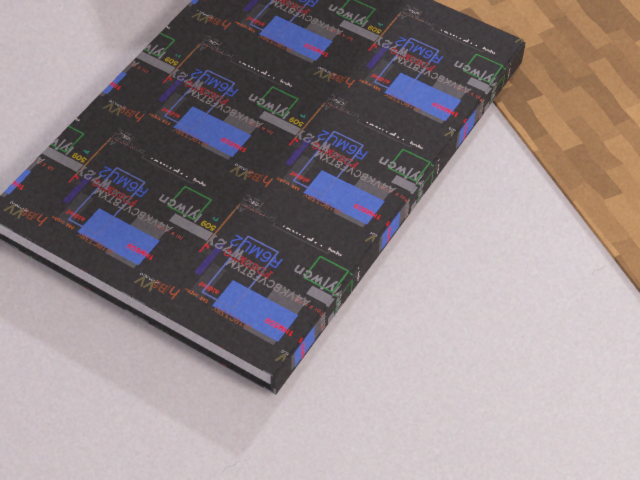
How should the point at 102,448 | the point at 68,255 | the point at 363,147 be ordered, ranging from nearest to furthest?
the point at 102,448 → the point at 68,255 → the point at 363,147

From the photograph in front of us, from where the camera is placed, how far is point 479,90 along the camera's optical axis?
0.504 meters

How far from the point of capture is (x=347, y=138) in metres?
0.489

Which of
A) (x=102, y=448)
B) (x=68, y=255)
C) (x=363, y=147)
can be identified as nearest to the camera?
(x=102, y=448)

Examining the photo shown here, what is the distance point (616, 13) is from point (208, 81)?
174mm

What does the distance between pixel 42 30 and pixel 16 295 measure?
13.0cm

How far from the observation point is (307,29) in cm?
52.2

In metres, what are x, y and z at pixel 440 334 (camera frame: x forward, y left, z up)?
(0.456, -0.042, -0.033)

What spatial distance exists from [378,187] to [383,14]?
0.289 ft

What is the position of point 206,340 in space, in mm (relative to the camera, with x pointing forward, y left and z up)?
(444, 38, -34)

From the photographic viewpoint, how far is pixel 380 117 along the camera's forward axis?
0.496 m

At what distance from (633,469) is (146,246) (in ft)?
0.589

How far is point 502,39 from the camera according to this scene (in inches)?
20.48

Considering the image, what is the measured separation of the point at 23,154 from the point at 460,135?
6.51 inches

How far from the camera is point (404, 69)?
20.09 inches

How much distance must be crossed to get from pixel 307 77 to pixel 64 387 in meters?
0.152

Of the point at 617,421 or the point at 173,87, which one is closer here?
the point at 617,421

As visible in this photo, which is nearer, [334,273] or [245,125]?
[334,273]

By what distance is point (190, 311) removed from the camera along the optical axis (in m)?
0.444

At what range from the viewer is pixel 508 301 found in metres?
0.465

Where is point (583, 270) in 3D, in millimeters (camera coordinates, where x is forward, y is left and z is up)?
(473, -94, -11)

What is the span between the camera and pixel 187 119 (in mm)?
494
